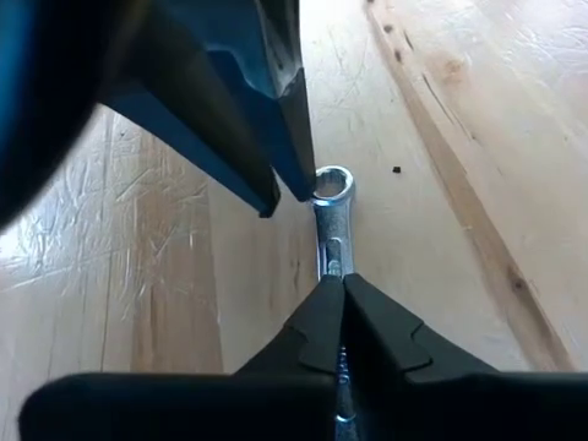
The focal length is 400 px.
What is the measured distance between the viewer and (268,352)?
6.4 centimetres

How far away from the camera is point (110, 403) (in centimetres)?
3.6

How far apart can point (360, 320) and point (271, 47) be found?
70mm

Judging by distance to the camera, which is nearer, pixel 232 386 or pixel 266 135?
pixel 232 386

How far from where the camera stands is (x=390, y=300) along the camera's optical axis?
0.280 ft

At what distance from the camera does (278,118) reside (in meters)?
0.108

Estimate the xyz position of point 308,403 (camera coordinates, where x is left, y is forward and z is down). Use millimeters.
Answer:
(-1, 35, 16)

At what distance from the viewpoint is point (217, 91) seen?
0.105 metres

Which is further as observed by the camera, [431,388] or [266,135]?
[266,135]

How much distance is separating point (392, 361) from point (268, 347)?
2.0 cm

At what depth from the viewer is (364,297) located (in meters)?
0.087

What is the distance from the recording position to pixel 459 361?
0.060m

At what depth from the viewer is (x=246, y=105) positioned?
10.8cm

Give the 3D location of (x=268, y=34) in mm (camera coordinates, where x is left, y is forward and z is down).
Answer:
(6, 99, -46)

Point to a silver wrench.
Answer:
(332, 233)

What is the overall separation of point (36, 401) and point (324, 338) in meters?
0.043

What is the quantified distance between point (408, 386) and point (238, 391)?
0.100ft

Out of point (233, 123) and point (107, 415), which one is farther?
point (233, 123)
